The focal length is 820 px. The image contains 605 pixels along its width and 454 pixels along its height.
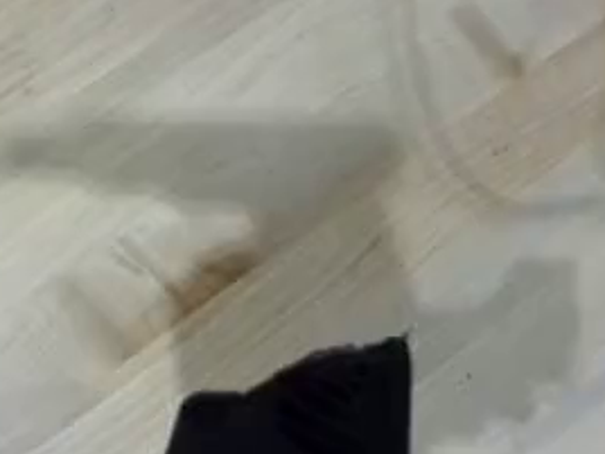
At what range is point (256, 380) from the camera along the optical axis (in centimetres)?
38.2

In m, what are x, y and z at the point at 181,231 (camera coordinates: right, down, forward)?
(-0.053, 0.003, 0.383)

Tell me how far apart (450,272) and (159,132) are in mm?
150

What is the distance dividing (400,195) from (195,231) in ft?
0.320

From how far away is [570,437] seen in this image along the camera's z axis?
0.402 m

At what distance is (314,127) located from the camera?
39.1 cm

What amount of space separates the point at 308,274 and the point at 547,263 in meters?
0.121

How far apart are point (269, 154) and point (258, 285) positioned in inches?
2.39

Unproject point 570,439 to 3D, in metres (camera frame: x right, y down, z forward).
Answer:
(0.137, 0.109, 0.402)

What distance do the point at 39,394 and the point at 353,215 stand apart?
6.34 inches

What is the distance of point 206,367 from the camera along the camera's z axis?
383 mm

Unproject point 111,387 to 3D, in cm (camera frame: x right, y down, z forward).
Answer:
(-8.4, 7.2, 37.8)

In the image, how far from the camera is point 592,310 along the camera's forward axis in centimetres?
40.4

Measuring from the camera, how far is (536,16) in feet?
1.326

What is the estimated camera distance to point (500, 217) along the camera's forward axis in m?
0.400

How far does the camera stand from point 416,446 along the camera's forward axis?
0.393 meters

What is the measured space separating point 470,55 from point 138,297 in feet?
0.635

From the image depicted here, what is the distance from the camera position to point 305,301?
1.275ft
